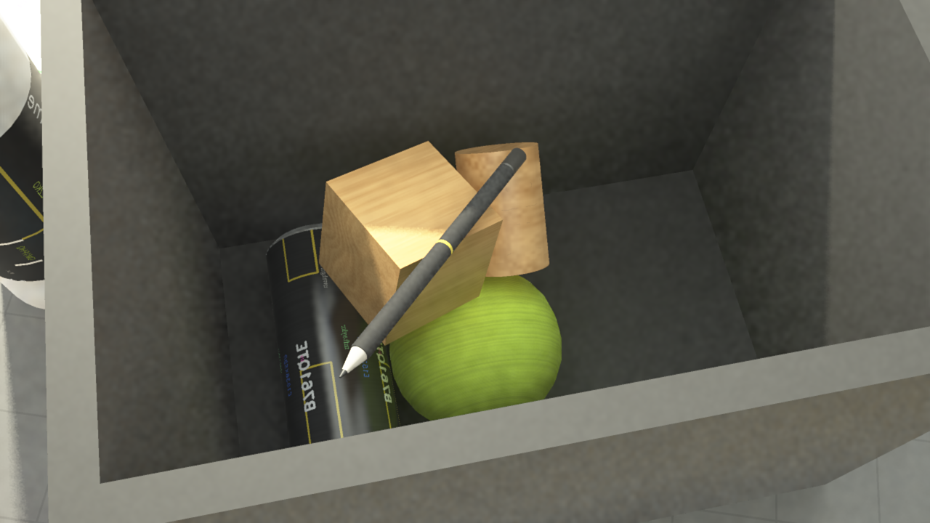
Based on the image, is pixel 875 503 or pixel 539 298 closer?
pixel 539 298

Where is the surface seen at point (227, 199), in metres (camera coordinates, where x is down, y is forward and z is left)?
(-0.031, 0.466, 0.119)

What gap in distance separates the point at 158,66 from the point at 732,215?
0.297 meters

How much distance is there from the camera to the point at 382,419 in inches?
16.89

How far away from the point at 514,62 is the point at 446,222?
0.283 feet

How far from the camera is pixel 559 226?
523 millimetres

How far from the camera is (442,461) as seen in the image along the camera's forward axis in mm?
250

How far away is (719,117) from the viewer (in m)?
0.488

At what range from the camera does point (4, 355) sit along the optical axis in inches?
19.21

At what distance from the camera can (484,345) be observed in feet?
1.338

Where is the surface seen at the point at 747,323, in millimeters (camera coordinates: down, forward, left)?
(33, 498, -152)

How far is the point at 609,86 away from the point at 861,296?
14.9 cm

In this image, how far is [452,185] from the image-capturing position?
385mm

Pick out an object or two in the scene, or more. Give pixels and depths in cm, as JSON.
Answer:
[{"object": "cube", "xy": [399, 232], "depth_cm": 36.3}]

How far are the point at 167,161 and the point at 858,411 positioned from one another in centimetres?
29.5

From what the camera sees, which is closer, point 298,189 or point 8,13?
point 298,189

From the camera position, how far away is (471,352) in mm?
407

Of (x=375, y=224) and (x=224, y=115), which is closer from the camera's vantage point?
(x=375, y=224)
